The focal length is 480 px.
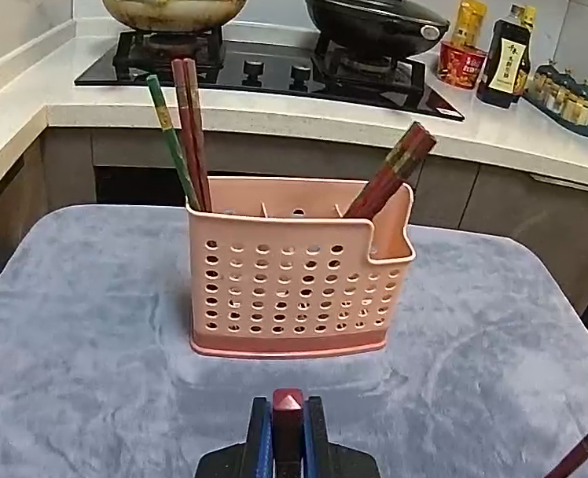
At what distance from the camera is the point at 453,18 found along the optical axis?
4.159 feet

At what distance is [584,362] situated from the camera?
467mm

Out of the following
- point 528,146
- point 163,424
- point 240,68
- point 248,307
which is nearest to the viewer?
point 163,424

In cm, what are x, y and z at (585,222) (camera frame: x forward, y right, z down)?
(99.3, 68.5, -5.2)

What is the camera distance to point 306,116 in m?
0.789

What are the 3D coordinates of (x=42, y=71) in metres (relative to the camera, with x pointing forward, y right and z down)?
(0.876, -0.523, -0.362)

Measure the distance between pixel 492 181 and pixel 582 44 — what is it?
2.425 ft

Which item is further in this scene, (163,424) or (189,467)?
(163,424)

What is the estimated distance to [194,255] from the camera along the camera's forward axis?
1.198 feet

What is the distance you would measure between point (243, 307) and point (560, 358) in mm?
352

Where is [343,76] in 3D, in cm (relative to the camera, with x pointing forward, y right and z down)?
(100.5, 10.6, -35.3)

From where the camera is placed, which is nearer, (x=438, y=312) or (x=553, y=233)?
(x=438, y=312)

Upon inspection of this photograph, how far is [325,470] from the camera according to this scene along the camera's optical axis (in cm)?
8.5

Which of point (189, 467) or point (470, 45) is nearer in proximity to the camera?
point (189, 467)

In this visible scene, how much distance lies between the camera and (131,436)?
335mm

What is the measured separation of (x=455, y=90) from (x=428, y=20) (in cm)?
31.6

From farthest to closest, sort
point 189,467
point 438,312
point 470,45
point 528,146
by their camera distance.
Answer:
point 470,45 > point 528,146 > point 438,312 > point 189,467

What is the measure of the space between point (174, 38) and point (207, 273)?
775 millimetres

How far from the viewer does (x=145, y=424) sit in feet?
1.140

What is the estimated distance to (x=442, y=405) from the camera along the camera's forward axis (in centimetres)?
39.6

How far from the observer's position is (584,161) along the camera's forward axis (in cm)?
91.4

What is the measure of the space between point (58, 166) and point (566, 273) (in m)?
1.169

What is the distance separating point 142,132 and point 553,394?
71.3 centimetres
